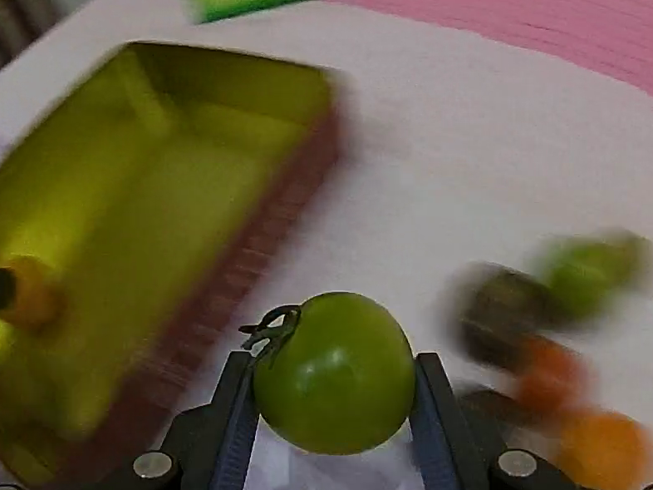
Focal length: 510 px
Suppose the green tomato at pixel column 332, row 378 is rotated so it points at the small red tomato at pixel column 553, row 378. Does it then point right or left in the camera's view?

right

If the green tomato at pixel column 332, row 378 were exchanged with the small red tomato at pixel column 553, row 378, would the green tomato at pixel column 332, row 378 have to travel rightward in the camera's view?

yes

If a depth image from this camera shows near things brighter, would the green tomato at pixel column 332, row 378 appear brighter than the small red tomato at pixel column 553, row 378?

yes

